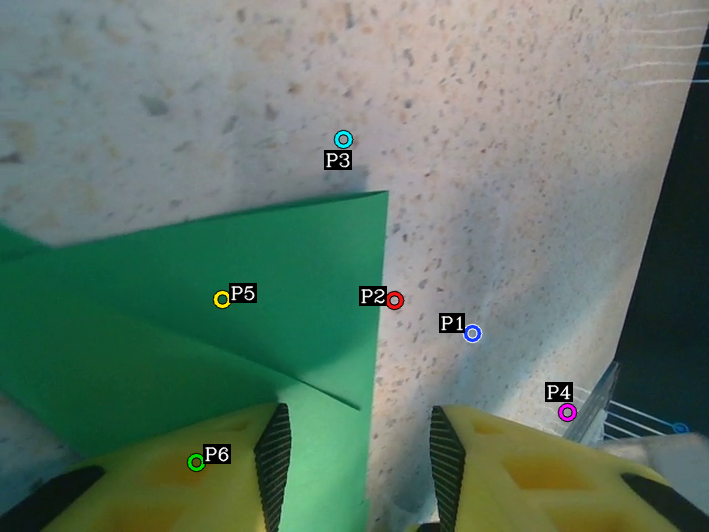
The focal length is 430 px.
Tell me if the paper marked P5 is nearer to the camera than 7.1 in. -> Yes
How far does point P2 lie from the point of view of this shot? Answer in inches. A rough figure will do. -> Depth: 5 in.
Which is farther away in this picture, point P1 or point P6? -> Point P1.
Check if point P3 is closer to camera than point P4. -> Yes
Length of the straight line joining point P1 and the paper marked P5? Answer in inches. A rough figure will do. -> Looks like 5 in.
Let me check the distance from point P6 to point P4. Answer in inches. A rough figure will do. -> It comes to 16 in.
